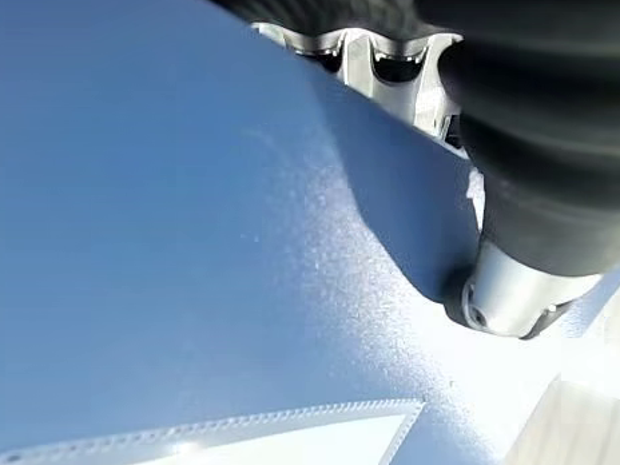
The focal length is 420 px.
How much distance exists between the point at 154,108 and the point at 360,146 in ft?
0.130

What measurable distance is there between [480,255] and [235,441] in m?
0.083

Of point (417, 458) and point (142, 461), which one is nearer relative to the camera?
point (142, 461)

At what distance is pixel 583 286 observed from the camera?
8.1cm

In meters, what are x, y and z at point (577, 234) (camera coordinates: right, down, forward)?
(0.047, 0.000, 0.069)

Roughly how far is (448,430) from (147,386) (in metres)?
0.111

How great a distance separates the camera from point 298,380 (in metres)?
0.117

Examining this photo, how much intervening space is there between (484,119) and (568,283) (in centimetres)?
3.8

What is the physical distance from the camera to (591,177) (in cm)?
6.0

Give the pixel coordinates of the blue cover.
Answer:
[162, 246]

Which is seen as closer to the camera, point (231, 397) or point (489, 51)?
point (489, 51)

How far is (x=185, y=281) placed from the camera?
0.297 ft

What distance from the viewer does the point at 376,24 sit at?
0.284ft

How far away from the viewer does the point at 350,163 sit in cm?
9.1

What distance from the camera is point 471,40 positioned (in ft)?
0.211

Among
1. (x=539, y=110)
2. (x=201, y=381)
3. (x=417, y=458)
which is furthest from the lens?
(x=417, y=458)

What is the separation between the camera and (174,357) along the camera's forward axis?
97 millimetres

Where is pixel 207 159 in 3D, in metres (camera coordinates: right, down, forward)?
(-0.019, -0.014, 0.082)
